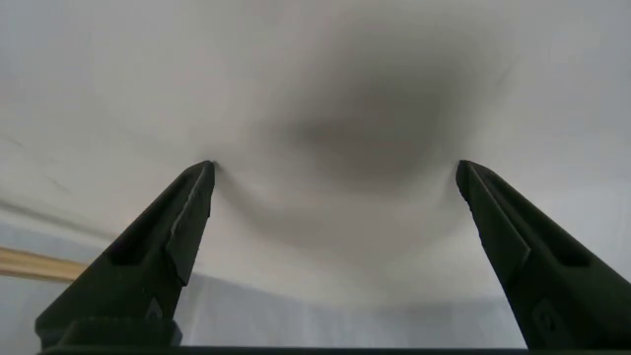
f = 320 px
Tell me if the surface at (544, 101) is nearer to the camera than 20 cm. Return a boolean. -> true
